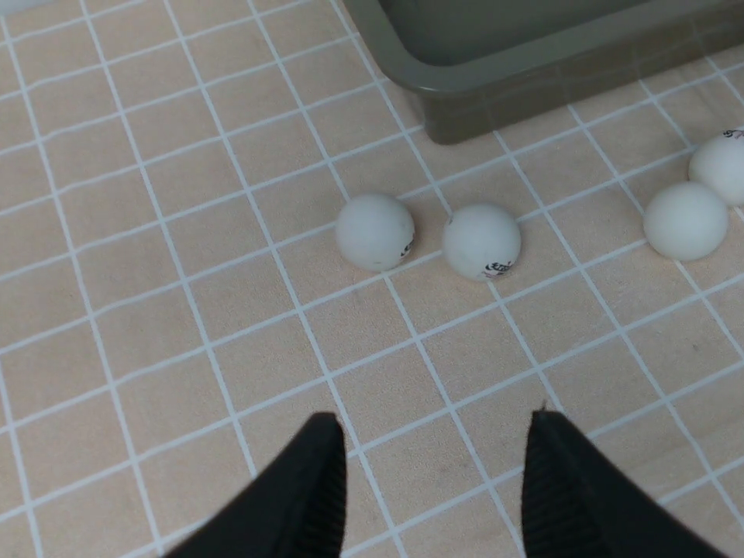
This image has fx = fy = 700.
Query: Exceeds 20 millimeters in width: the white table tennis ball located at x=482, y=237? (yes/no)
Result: Yes.
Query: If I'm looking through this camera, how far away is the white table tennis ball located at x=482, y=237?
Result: Approx. 336 millimeters.
